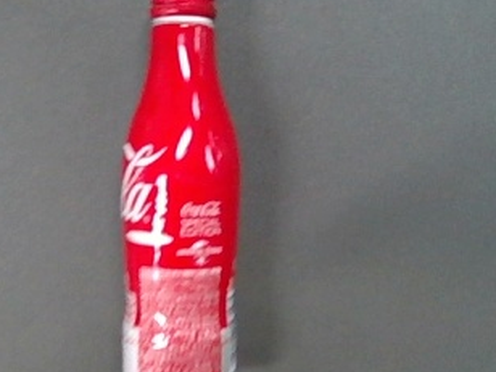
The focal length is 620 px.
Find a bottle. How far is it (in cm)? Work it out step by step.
Position in the image: (181, 163)
Edge pixels: (121, 194), (239, 194)
Size in the image = 239 - 121 = 118 px
True size ≈ 5.0 cm
Distance = focal length · true size / size in the image = 620 · 5.0 / 118 = 26.3 cm
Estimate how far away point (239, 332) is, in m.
0.313
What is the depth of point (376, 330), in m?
0.306
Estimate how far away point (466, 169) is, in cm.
29.2
